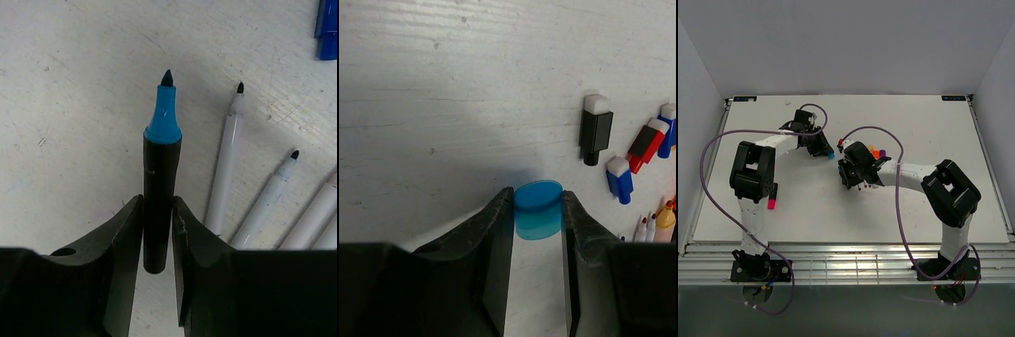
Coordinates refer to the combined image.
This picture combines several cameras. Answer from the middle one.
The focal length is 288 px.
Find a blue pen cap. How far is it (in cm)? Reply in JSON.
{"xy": [539, 218], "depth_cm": 14.1}
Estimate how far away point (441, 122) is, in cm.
11.8
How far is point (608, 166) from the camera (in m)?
0.193
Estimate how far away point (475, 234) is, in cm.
8.8
